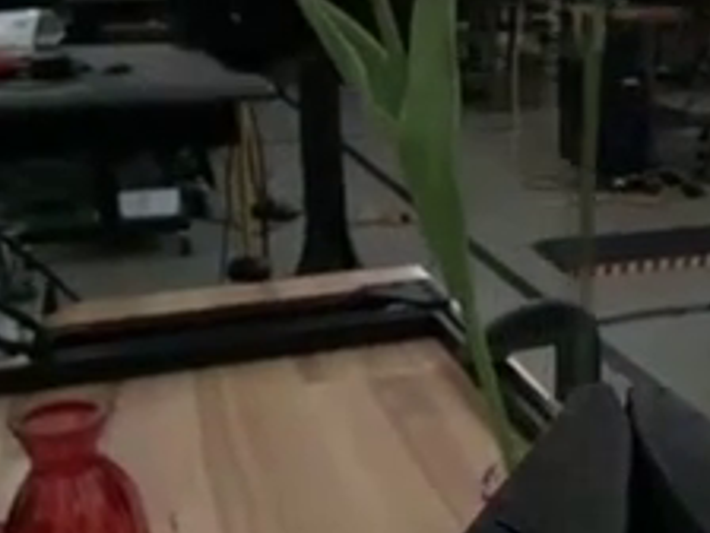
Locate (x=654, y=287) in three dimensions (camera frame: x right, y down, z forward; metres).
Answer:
(0.942, 0.066, 3.141)

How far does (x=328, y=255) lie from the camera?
128.18 inches

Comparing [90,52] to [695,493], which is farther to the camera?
[90,52]

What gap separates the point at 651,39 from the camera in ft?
14.297

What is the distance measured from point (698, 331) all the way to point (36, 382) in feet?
7.814

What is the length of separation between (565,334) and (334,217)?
2.580 meters

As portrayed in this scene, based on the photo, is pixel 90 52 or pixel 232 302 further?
pixel 90 52

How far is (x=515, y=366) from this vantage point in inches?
26.39

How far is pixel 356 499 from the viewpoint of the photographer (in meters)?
0.557

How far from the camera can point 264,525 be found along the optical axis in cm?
54.0

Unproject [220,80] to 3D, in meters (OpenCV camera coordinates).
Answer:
(-0.139, -0.199, 1.143)

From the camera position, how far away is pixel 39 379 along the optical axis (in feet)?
2.341

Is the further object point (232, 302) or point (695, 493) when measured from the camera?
point (232, 302)

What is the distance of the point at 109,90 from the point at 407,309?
1.530ft

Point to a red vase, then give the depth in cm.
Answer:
(80, 531), 42.6 cm

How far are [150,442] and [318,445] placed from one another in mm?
100

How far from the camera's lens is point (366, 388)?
0.688m

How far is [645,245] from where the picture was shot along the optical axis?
11.521 ft
